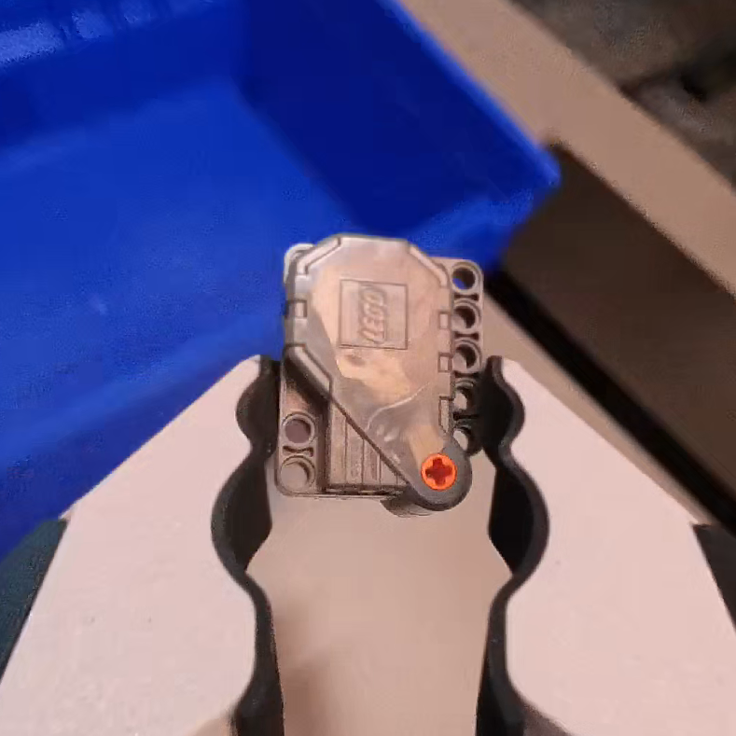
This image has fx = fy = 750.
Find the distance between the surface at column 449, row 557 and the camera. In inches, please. 11.8 in
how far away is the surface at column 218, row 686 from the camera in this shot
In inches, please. 2.7 in
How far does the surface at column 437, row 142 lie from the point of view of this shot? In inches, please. 12.5 in
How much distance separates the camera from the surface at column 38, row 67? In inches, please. 13.9 in
